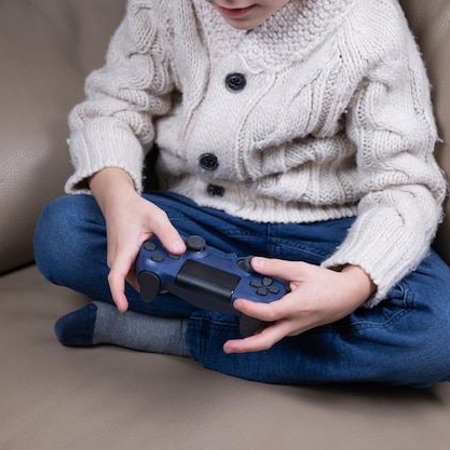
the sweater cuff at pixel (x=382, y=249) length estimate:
0.4 ft.
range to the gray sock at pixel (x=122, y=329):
4.2 ft.
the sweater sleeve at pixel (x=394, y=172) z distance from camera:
4.1 ft.
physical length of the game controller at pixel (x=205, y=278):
0.5 ft.
